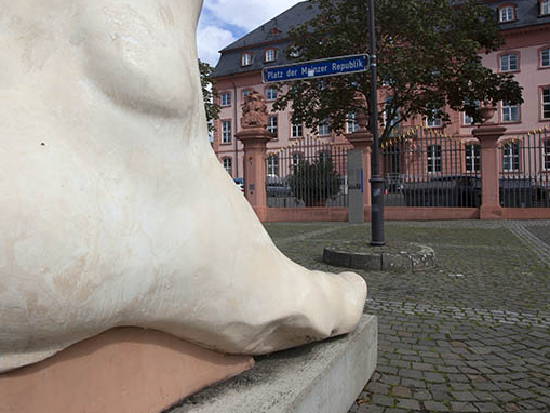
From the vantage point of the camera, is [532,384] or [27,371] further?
[532,384]

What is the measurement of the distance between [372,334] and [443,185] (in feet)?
41.9

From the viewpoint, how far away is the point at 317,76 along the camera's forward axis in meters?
7.12

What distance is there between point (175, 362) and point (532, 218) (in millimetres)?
13593

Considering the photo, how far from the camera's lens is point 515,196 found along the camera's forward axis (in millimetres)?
14062

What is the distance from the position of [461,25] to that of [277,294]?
1576cm

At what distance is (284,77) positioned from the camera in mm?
7348

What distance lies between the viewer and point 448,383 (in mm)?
2749

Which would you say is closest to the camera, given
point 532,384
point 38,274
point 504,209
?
point 38,274

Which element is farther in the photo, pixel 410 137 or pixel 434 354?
pixel 410 137

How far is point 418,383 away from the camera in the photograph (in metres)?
2.74

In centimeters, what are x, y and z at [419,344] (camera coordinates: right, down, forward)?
(96, 92, 340)

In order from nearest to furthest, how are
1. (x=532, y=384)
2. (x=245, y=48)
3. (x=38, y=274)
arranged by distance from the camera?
(x=38, y=274), (x=532, y=384), (x=245, y=48)

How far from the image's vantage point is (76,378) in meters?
1.19

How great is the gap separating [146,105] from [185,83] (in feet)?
0.46

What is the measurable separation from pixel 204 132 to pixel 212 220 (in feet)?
1.00

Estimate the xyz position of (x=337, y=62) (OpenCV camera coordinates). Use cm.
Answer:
(87, -204, 704)

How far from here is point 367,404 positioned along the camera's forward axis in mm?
2449

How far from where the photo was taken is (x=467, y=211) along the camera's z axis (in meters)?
13.8

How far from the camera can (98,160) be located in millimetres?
1094

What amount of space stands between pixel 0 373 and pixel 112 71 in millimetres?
705

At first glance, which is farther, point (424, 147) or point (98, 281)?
point (424, 147)

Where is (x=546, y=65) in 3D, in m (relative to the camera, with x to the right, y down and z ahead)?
(17.01, -8.93, 32.51)
